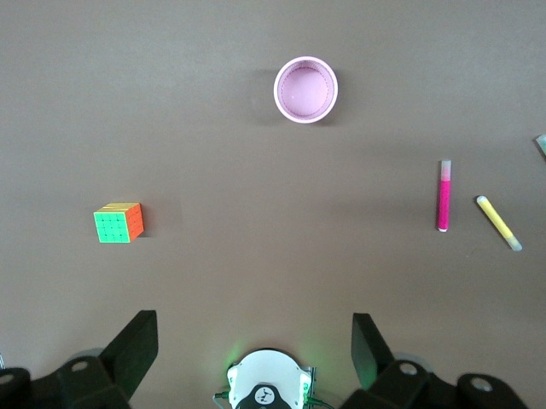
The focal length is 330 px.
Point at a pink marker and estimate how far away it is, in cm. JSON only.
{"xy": [446, 164], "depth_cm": 57.3}
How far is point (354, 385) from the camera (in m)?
0.744
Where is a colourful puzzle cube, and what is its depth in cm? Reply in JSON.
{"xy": [118, 221], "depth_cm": 59.3}
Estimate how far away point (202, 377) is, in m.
0.768
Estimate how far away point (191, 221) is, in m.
0.646
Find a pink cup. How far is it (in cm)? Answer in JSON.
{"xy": [305, 83], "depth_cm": 54.8}
